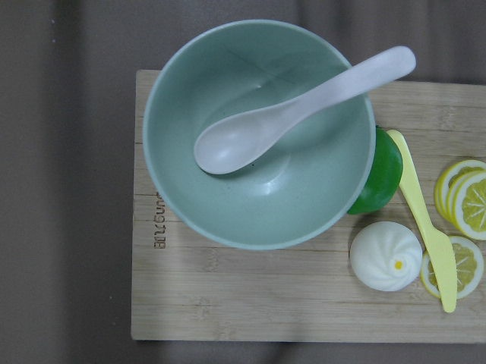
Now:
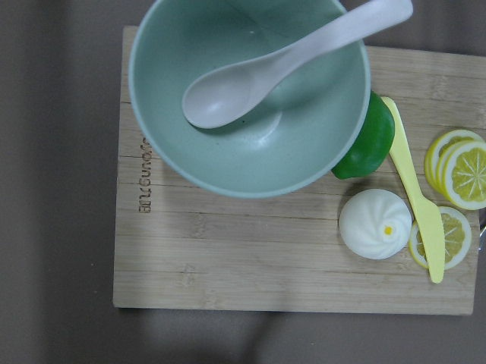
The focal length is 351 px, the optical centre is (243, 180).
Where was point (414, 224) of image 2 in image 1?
[425, 254]
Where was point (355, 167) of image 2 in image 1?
[364, 204]
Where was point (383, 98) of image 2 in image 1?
[390, 132]
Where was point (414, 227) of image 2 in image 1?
[425, 257]
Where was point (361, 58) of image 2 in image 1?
[365, 110]
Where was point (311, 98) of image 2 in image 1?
[319, 141]
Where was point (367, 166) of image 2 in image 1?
[377, 203]
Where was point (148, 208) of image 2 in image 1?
[163, 244]
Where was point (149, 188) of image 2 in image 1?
[163, 224]
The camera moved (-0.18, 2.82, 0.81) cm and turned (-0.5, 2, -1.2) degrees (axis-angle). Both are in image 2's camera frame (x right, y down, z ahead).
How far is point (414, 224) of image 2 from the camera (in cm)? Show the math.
Same point in image 1: (425, 254)
Lens distortion: small
With the camera's turn undone = (425, 254) rotated by (0.5, -2, 1.2) degrees = (408, 253)
Shift in y = 253 − 224 = 29 px
Pixels from centre = 253 − 180 = 73 px
Depth = (focal length × move down − pixels from centre × move ahead) ÷ shift = (351 × 2.82 − 73 × 0.81) ÷ 29 = (989.82 − 59.13) ÷ 29 = 930.69 ÷ 29 = 32.1 cm
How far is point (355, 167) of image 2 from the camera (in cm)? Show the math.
Same point in image 1: (364, 204)
Lens distortion: small
With the camera's turn undone = (364, 204) rotated by (0.5, -2, 1.2) degrees = (350, 203)
Shift in y = 203 − 167 = 36 px
Pixels from centre = 203 − 180 = 23 px
Depth = (focal length × move down − pixels from centre × move ahead) ÷ shift = (351 × 2.82 − 23 × 0.81) ÷ 36 = (989.82 − 18.63) ÷ 36 = 971.19 ÷ 36 = 27.0 cm
